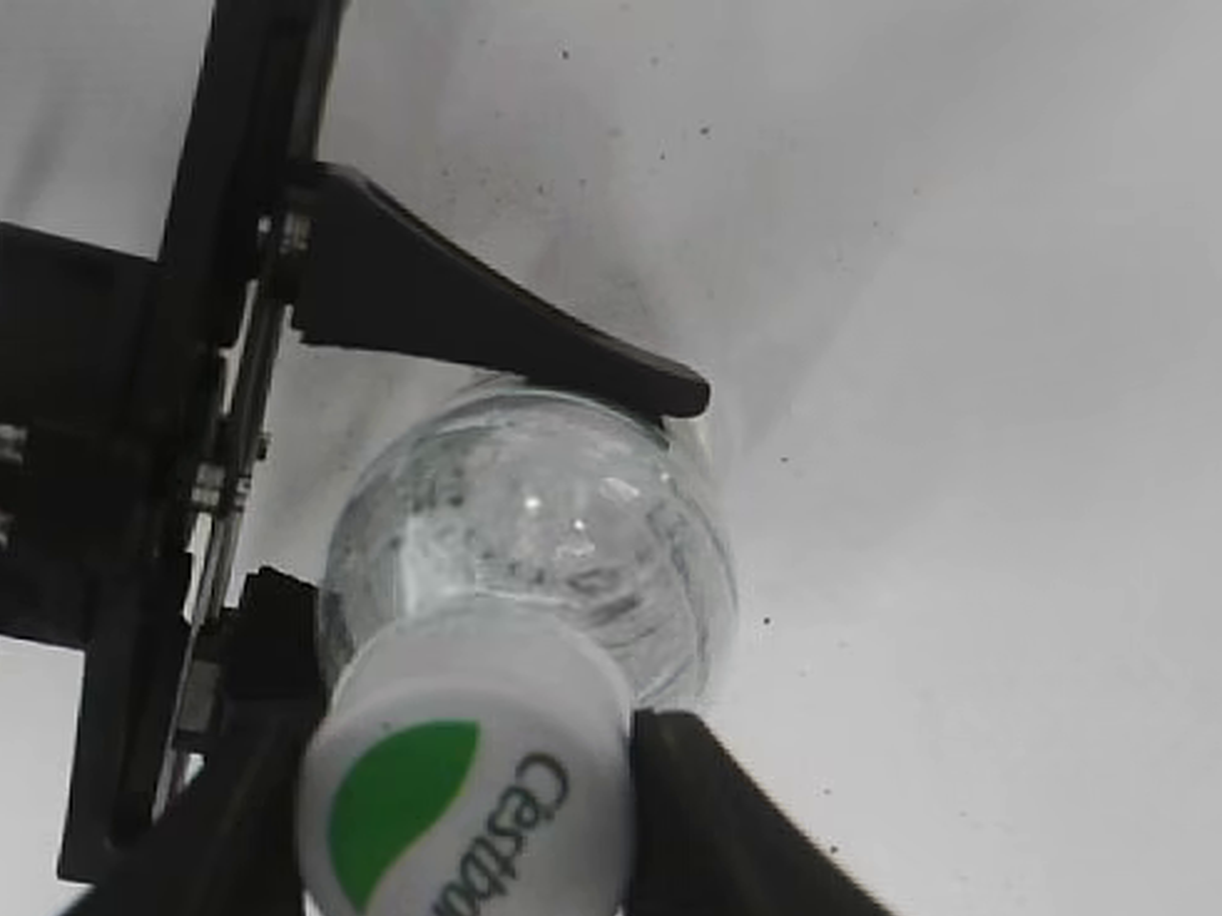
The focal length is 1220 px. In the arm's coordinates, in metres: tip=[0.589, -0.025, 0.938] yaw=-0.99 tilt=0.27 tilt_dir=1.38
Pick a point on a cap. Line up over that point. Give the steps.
Cap: pixel (464, 840)
Going straight down, the gripper lands at: (469, 807)
Error right in the picture ≈ 0.002 m
Error up in the picture ≈ 0.005 m (measured in the arm's xy plane; from this camera angle, the point appears below the landing spot)
Picture right, in the arm's axes = (cos(yaw), sin(yaw)) = (cos(-0.99), sin(-0.99)) = (0.549, -0.836)
Picture up, in the arm's axes = (-sin(yaw), cos(yaw)) = (0.836, 0.549)
Move = error right × picture right + error up × picture up = 0.002 × (0.549, -0.836) + 0.005 × (0.836, 0.549) = (0.005, 0.001) m
New position = tip + move = (0.589, -0.025) + (0.005, 0.001) = (0.594, -0.024) m
Distance to move = √(0.005² + 0.001²) = 0.005 m
Lined up to begin with (within 0.02 m)? 0.005 < 0.02, so yes
